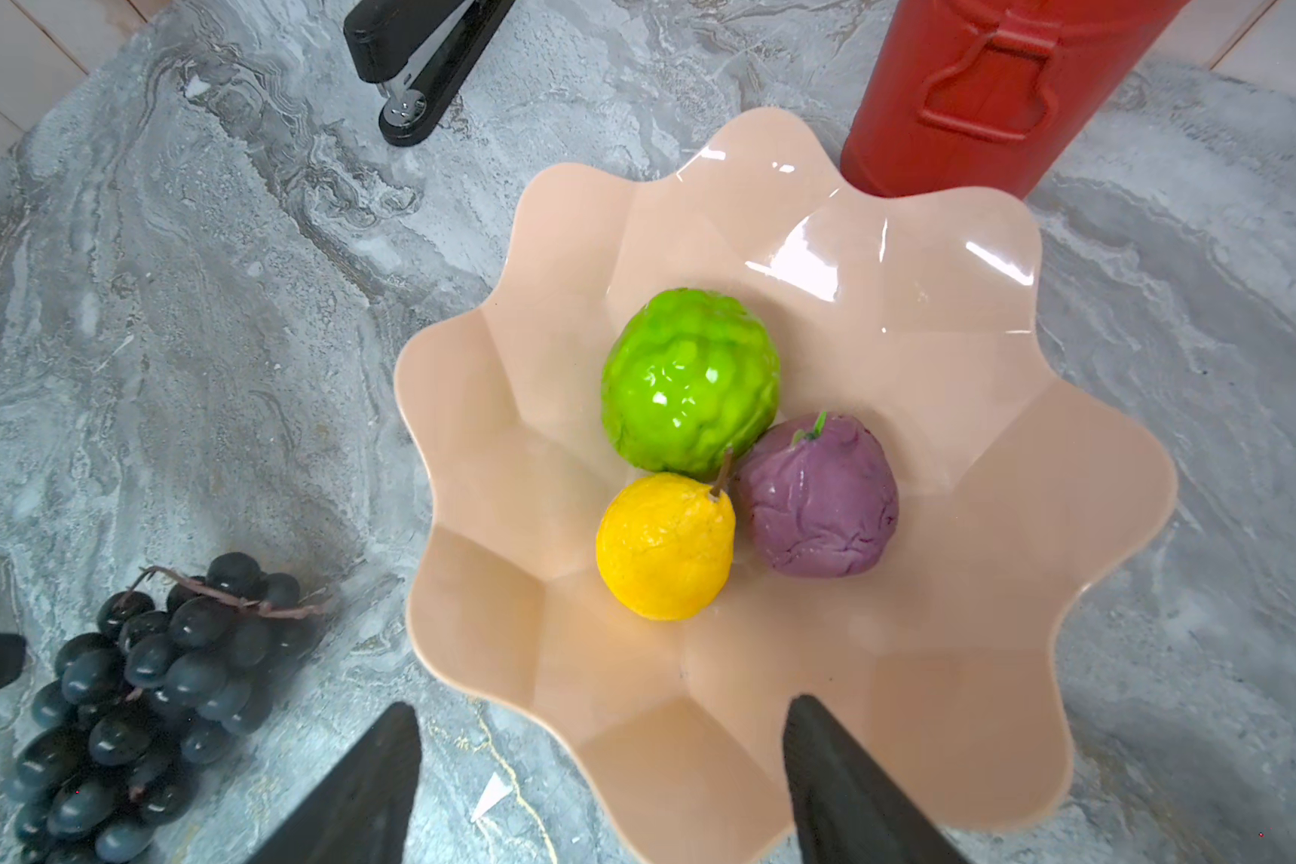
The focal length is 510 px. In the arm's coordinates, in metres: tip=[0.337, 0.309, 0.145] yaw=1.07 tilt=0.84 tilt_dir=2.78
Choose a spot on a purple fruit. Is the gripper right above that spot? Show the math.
Purple fruit: pixel (814, 490)
Where the gripper would land: (629, 685)
Offset right in the image ~ 0.066 m
Offset up in the image ~ 0.058 m
Image right, in the arm's axes = (cos(yaw), sin(yaw)) = (cos(1.07), sin(1.07)) = (0.480, 0.877)
Image up, in the arm's axes = (-sin(yaw), cos(yaw)) = (-0.877, 0.480)
Move = offset right * image right + offset up * image up = 0.066 * (0.480, 0.877) + 0.058 * (-0.877, 0.480) = (-0.019, 0.086) m
Goal = tip + move = (0.337, 0.309) + (-0.019, 0.086) = (0.318, 0.395) m
Distance to move = sqrt((-0.019)**2 + 0.086**2) = 0.088 m
Lined up (within 0.02 m)? 0.088 >= 0.02, so no
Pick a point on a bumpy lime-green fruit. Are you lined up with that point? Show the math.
Bumpy lime-green fruit: pixel (693, 367)
Where the gripper would land: (629, 685)
Offset right in the image ~ 0.028 m
Offset up in the image ~ 0.095 m
Image right, in the arm's axes = (cos(yaw), sin(yaw)) = (cos(1.07), sin(1.07)) = (0.480, 0.877)
Image up, in the arm's axes = (-sin(yaw), cos(yaw)) = (-0.877, 0.480)
Move = offset right * image right + offset up * image up = 0.028 * (0.480, 0.877) + 0.095 * (-0.877, 0.480) = (-0.070, 0.070) m
Goal = tip + move = (0.337, 0.309) + (-0.070, 0.070) = (0.267, 0.379) m
Distance to move = sqrt((-0.070)**2 + 0.070**2) = 0.099 m
Lined up (within 0.02 m)? 0.099 >= 0.02, so no
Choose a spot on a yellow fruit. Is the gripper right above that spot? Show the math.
Yellow fruit: pixel (668, 525)
Where the gripper would land: (629, 685)
Offset right in the image ~ 0.017 m
Offset up in the image ~ 0.049 m
Image right, in the arm's axes = (cos(yaw), sin(yaw)) = (cos(1.07), sin(1.07)) = (0.480, 0.877)
Image up, in the arm's axes = (-sin(yaw), cos(yaw)) = (-0.877, 0.480)
Move = offset right * image right + offset up * image up = 0.017 * (0.480, 0.877) + 0.049 * (-0.877, 0.480) = (-0.035, 0.038) m
Goal = tip + move = (0.337, 0.309) + (-0.035, 0.038) = (0.302, 0.347) m
Distance to move = sqrt((-0.035)**2 + 0.038**2) = 0.052 m
Lined up (within 0.02 m)? 0.052 >= 0.02, so no
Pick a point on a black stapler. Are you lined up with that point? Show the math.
Black stapler: pixel (417, 41)
Where the gripper would land: (629, 685)
Offset right in the image ~ -0.117 m
Offset up in the image ~ 0.329 m
Image right, in the arm's axes = (cos(yaw), sin(yaw)) = (cos(1.07), sin(1.07)) = (0.480, 0.877)
Image up, in the arm's axes = (-sin(yaw), cos(yaw)) = (-0.877, 0.480)
Move = offset right * image right + offset up * image up = -0.117 * (0.480, 0.877) + 0.329 * (-0.877, 0.480) = (-0.345, 0.055) m
Goal = tip + move = (0.337, 0.309) + (-0.345, 0.055) = (-0.008, 0.364) m
Distance to move = sqrt((-0.345)**2 + 0.055**2) = 0.349 m
Lined up (within 0.02 m)? 0.349 >= 0.02, so no
